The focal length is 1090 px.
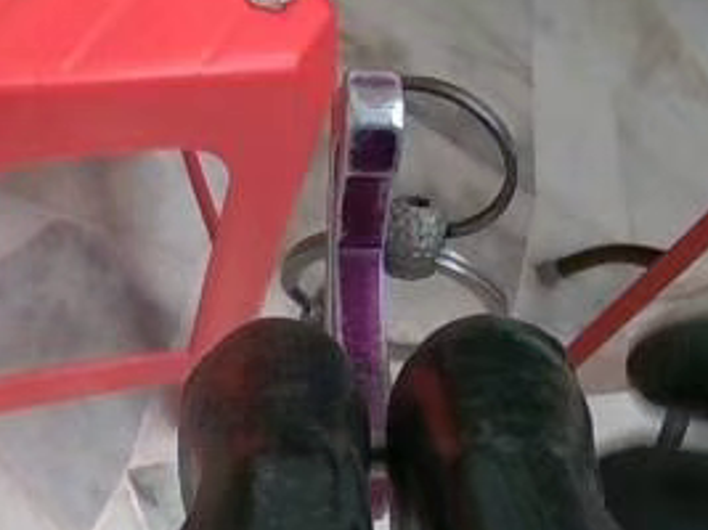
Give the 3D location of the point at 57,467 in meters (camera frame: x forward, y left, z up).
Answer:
(0.862, 0.244, -0.167)

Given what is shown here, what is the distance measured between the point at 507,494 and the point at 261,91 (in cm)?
50.3

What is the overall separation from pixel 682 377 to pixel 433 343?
0.074m

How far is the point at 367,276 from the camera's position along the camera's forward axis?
129mm

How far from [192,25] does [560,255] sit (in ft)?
2.244

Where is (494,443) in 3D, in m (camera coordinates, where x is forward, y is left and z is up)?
(0.080, -0.010, -0.013)

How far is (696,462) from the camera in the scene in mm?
151

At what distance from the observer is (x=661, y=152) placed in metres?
1.288

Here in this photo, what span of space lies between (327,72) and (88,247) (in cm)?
44.8

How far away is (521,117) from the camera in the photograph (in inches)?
48.66

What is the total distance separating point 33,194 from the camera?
3.209ft

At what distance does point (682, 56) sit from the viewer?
1.386 m

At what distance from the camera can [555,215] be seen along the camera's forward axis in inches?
46.52

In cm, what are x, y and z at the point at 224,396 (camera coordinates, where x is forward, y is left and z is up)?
(9.2, 1.1, -1.1)

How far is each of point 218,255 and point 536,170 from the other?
59.2 cm

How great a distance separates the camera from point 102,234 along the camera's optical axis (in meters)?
0.984

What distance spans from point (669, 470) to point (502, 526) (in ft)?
0.294

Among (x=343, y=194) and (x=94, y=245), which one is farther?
(x=94, y=245)

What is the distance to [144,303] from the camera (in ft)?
3.162
